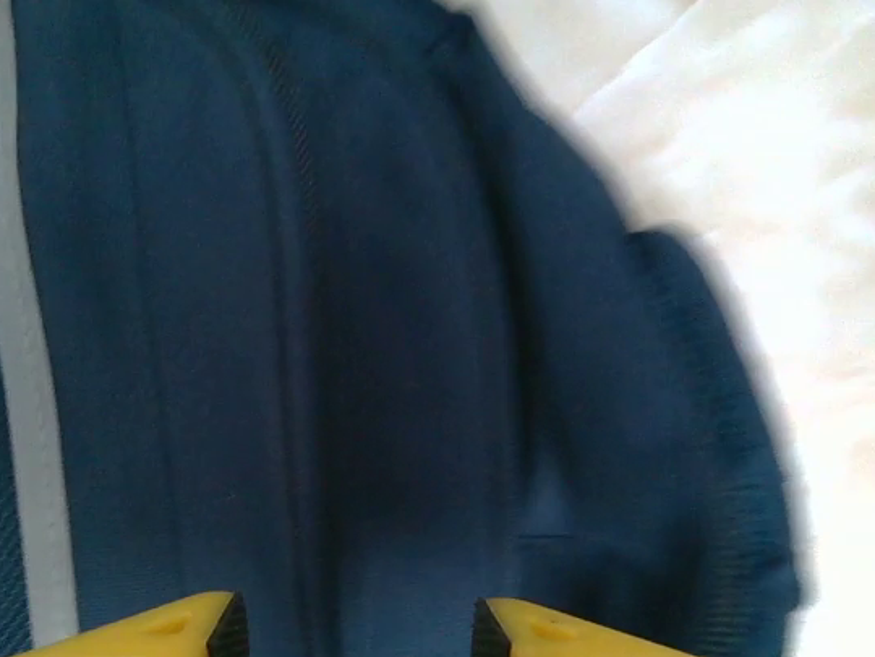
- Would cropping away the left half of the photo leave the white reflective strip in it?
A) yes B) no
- B) no
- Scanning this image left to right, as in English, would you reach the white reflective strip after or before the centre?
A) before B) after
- A) before
